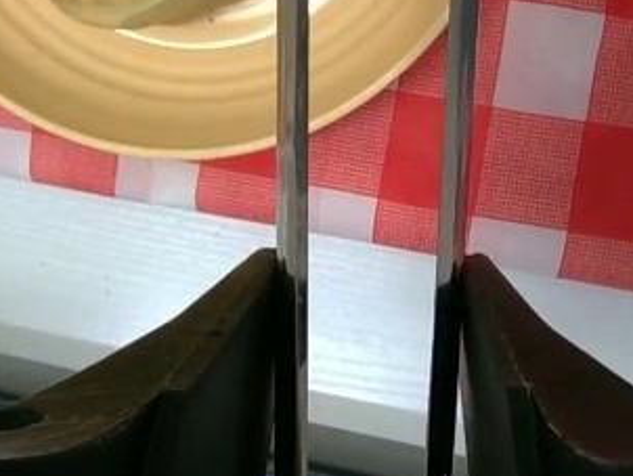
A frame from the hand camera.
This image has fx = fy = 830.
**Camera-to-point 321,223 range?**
0.257 metres

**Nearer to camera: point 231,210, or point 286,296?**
point 286,296

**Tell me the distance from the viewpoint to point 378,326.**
0.277 metres

